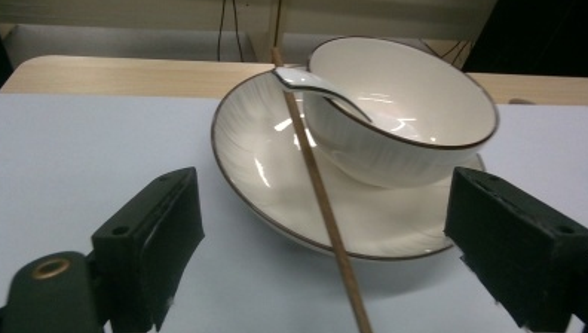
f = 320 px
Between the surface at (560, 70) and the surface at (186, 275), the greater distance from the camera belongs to the surface at (560, 70).
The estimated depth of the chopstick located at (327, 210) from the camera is 6.3 in.
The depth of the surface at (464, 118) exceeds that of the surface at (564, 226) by 5.5 in.
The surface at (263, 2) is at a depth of 47.2 in.
